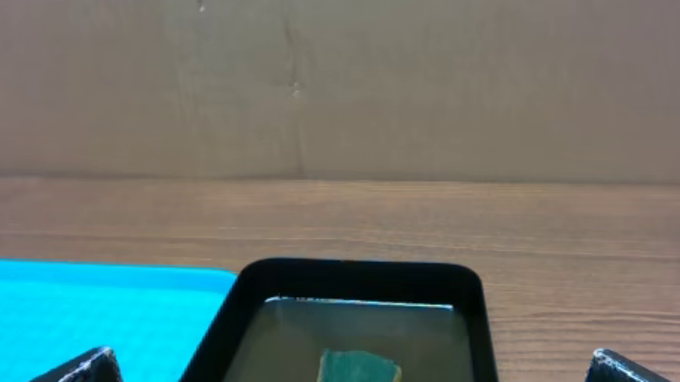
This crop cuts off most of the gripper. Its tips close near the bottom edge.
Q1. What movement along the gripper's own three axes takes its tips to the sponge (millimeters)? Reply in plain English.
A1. Move the gripper 5 millimeters to the right, 146 millimeters down and 144 millimeters forward.

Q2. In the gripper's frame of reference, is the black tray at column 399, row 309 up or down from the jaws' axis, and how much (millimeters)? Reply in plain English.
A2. The gripper's vertical error to the black tray at column 399, row 309, expressed in its own frame, is 174 millimeters down.

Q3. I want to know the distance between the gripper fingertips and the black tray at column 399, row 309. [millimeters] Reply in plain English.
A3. Approximately 303 millimeters.

